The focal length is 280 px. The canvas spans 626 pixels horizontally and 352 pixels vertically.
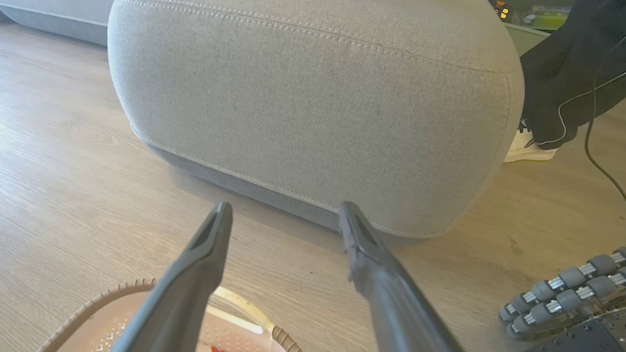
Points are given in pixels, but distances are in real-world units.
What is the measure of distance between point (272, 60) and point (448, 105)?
191 mm

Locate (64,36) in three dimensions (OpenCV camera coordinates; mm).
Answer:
(-990, -557, 1006)

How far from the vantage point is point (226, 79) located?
33.7cm

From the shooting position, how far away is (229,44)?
1.041 feet

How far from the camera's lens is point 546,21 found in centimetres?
135.5

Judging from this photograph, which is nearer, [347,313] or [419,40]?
[419,40]

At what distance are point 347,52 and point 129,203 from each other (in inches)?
19.25

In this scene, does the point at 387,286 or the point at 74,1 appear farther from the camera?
the point at 74,1

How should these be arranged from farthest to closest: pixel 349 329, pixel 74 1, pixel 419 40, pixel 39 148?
pixel 74 1 > pixel 39 148 > pixel 349 329 > pixel 419 40

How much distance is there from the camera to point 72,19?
853 mm

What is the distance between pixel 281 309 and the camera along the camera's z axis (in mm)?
412

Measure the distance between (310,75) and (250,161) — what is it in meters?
0.162

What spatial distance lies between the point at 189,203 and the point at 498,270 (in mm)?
601

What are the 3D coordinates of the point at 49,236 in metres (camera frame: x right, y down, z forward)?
(-0.461, 0.106, 0.442)

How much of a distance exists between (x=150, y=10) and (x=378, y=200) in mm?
381

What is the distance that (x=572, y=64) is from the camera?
0.626m

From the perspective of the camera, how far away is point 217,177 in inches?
18.94

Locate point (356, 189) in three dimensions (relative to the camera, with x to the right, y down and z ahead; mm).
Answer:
(56, 18, 368)

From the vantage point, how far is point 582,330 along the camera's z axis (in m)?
0.305

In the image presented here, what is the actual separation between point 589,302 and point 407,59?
337 mm

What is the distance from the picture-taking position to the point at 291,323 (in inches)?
15.72

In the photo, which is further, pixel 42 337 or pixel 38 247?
pixel 38 247

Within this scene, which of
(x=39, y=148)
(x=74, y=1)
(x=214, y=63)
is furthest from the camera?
(x=74, y=1)
